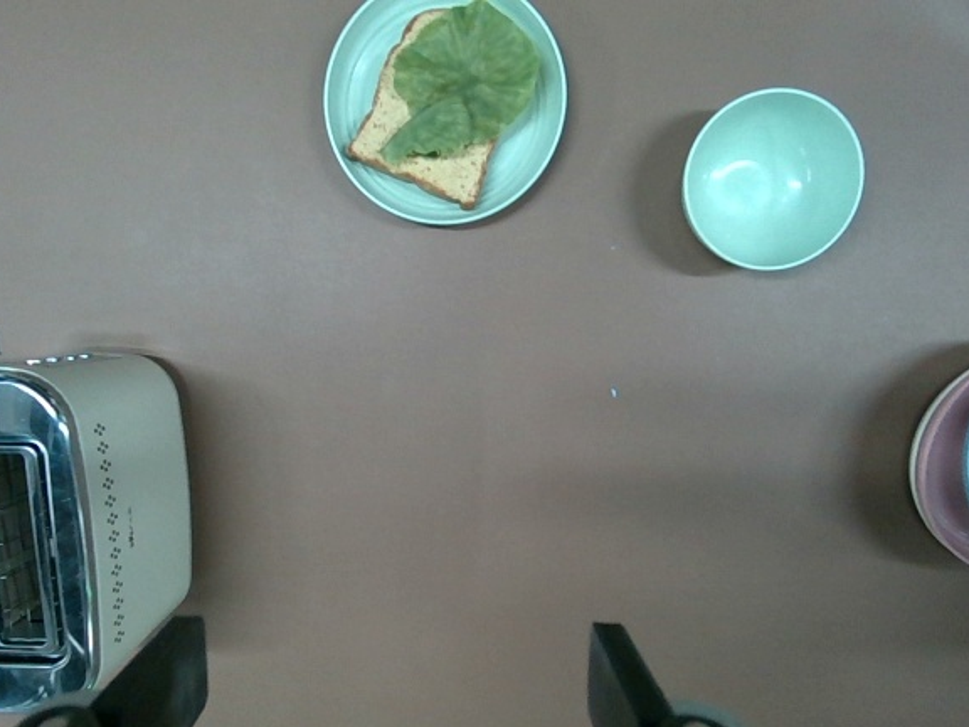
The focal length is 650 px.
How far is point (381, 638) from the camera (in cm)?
62.5
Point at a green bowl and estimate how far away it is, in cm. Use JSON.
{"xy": [773, 189], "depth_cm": 53.4}
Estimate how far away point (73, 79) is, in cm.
56.5
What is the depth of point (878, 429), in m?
0.568
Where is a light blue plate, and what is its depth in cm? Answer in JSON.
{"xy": [525, 150], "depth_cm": 54.2}
